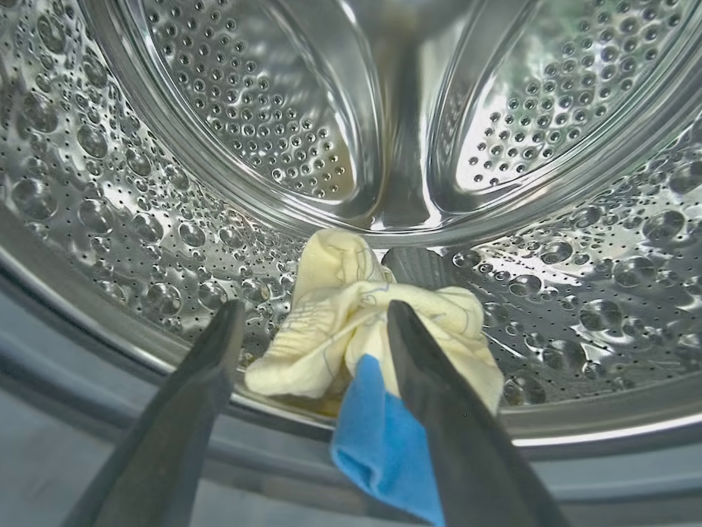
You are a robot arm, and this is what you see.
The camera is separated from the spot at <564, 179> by 35.4 cm.
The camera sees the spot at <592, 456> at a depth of 15.2 cm.
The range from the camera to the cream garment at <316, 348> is 15.6 cm.
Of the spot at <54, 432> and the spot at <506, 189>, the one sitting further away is the spot at <506, 189>.
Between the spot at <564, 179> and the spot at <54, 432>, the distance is 39.9 cm.
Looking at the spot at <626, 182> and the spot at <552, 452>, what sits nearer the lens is the spot at <552, 452>.
